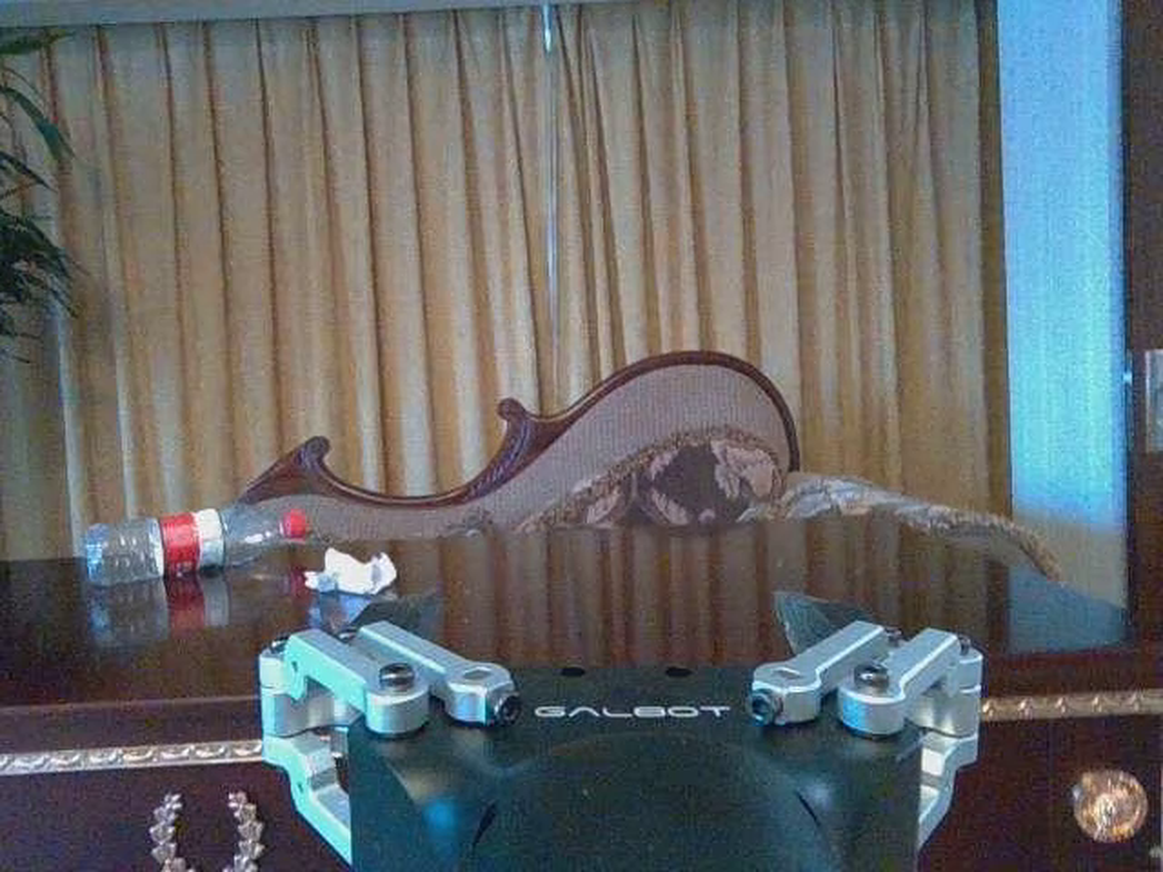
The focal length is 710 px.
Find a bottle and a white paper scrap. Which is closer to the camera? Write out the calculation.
Bottle: at (135, 549), depth: about 68.5 cm
White paper scrap: at (346, 573), depth: about 61.8 cm
Comparison: 61.8 < 68.5
Answer: white paper scrap
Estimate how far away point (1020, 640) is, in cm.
44.5
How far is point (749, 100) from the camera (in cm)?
254.1
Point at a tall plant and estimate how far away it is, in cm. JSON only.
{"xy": [33, 264], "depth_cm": 209.5}
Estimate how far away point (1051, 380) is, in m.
1.988
